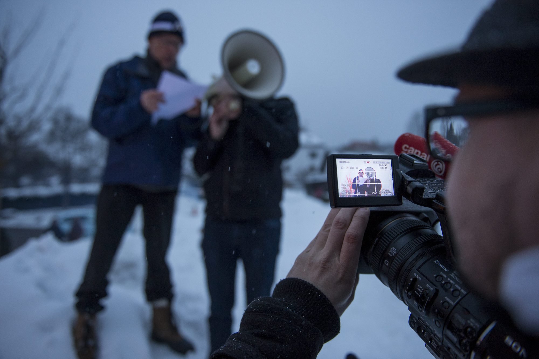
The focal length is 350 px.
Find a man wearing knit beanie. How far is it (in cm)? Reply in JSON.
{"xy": [137, 181], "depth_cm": 183.9}
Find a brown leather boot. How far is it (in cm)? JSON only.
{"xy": [168, 331], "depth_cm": 186.8}
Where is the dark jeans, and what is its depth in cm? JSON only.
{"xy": [225, 260], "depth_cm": 169.1}
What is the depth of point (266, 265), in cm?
165.5
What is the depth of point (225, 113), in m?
1.76
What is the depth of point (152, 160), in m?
1.88
